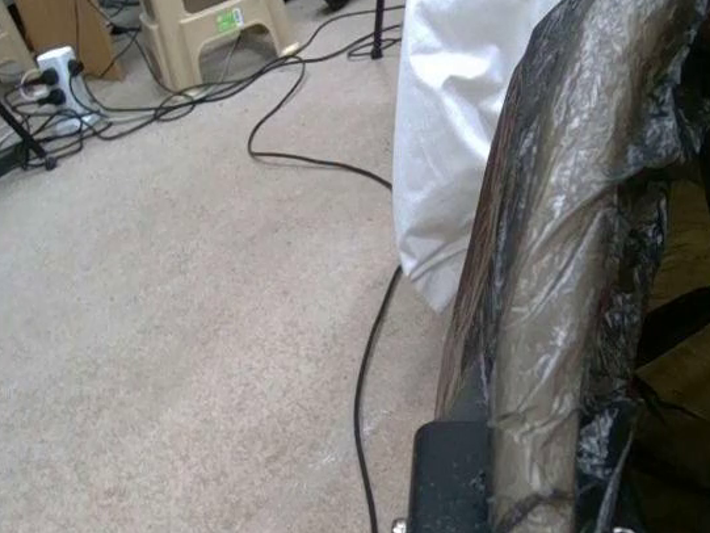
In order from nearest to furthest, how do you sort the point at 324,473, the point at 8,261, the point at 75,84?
the point at 324,473 → the point at 8,261 → the point at 75,84

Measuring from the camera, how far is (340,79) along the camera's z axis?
1483 millimetres

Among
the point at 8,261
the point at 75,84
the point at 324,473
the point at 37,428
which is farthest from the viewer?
the point at 75,84

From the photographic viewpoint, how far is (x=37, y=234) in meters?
1.298

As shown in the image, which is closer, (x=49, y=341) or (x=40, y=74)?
(x=49, y=341)

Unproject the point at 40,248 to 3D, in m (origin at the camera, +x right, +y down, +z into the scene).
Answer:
(-0.559, -0.019, 1.255)

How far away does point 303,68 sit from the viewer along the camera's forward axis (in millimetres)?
1608

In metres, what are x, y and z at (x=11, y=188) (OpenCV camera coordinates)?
(-0.736, -0.121, 1.530)

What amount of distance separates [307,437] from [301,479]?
0.046 meters

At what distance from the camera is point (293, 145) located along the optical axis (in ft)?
4.198

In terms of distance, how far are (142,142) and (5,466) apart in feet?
2.619

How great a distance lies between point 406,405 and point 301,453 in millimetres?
116

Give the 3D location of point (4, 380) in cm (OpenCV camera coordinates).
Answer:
(-48.1, 12.2, 96.1)

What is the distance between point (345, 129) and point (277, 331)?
50.4 centimetres

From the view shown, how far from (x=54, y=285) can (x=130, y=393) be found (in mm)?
353

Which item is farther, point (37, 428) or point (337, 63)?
point (337, 63)

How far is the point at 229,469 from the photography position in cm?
69.7

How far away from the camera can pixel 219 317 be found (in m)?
0.918

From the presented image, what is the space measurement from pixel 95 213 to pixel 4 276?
17.2cm

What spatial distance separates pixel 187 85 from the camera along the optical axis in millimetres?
1723

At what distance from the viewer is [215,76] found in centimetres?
172.5

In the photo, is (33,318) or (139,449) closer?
(139,449)

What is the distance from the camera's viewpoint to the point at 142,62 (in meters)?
1.983
